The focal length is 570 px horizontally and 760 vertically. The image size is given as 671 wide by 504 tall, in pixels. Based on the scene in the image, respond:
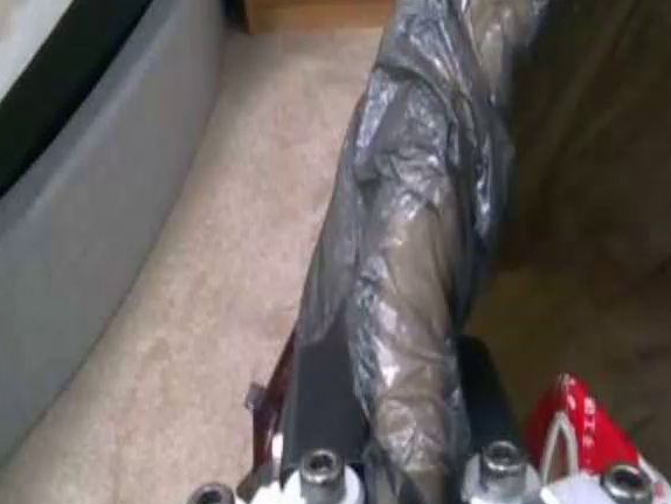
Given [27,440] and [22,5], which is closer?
[22,5]

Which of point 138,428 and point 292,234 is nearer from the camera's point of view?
point 138,428

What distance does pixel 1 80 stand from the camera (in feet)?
1.854

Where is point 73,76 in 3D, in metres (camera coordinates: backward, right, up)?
(-0.674, -0.307, 0.153)

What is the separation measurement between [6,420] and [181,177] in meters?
0.378

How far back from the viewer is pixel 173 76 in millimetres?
848

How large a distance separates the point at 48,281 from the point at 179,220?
274mm

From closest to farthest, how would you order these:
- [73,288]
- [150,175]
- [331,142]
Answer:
[73,288]
[150,175]
[331,142]

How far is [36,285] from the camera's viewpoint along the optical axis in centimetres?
61.4

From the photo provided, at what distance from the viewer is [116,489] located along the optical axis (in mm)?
633

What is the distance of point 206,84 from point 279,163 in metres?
0.161

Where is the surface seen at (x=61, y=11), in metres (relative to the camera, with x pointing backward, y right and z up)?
(-0.633, -0.300, 0.196)

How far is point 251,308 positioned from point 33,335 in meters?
0.263

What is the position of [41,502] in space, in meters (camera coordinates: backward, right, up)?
(-0.634, -0.338, -0.216)

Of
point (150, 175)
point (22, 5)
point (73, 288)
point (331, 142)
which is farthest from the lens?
point (331, 142)

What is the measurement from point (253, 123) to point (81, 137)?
383mm

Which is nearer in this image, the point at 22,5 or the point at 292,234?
the point at 22,5

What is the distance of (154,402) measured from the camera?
694 millimetres

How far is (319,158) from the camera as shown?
92.9 cm

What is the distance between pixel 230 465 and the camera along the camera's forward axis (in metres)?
0.629

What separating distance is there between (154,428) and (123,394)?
6.5cm

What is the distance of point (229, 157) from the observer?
3.166ft

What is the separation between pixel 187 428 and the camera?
2.190ft
